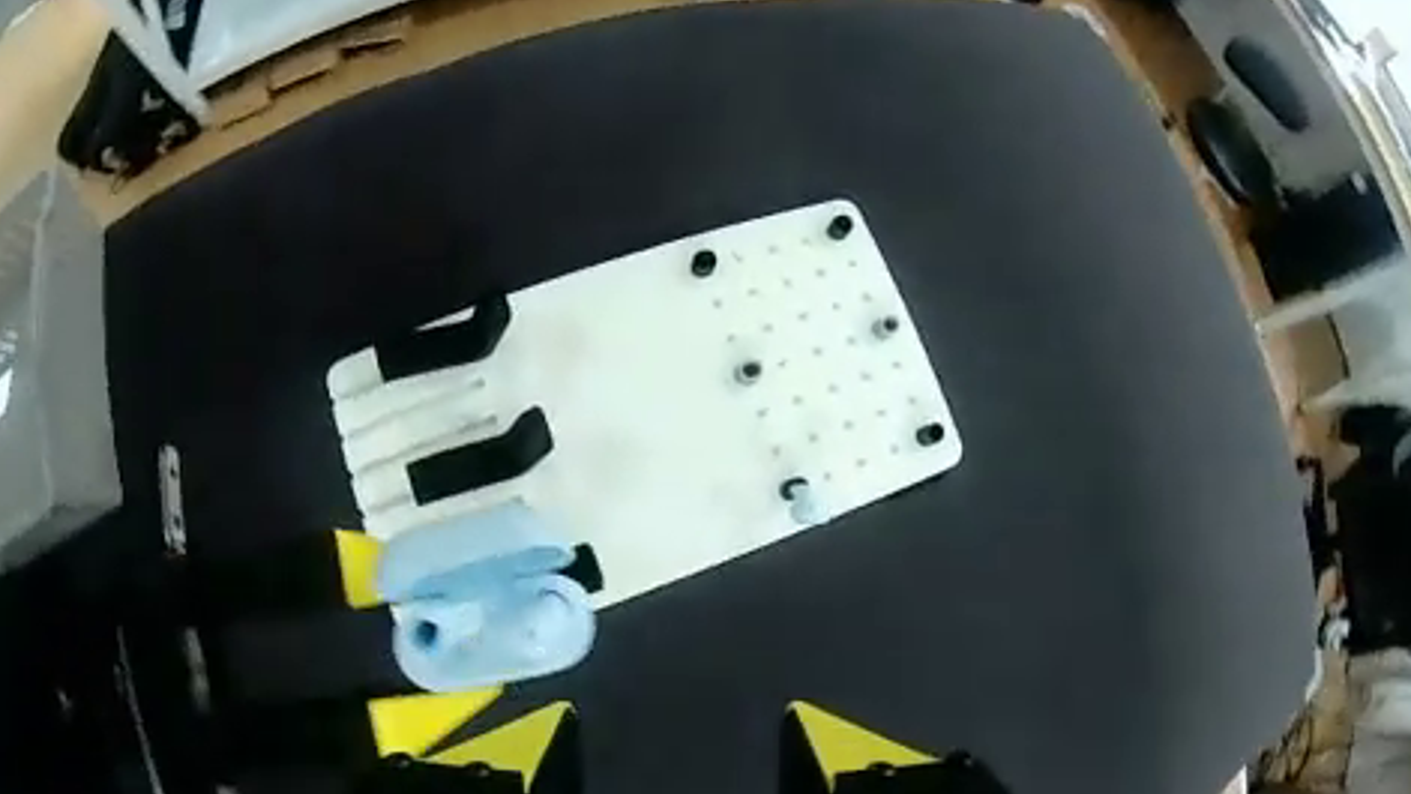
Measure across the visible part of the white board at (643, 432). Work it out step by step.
Actual span ~ 15.6 cm
Opposite edges: (585, 271), (694, 570)
Span in pixels = sqrt((694 - 585)**2 + (570 - 271)**2) = 318 px
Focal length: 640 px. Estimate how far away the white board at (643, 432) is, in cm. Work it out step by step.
Distance from the camera = focal length * actual span / span in pixels = 640 * 15.6 / 318 = 31.4 cm
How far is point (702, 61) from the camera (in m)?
0.33
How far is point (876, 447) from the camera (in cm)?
31.2
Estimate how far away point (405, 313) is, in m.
0.29
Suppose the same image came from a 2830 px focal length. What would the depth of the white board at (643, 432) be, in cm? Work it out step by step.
Distance from the camera = focal length * actual span / span in pixels = 2830 * 15.6 / 318 = 138.8 cm
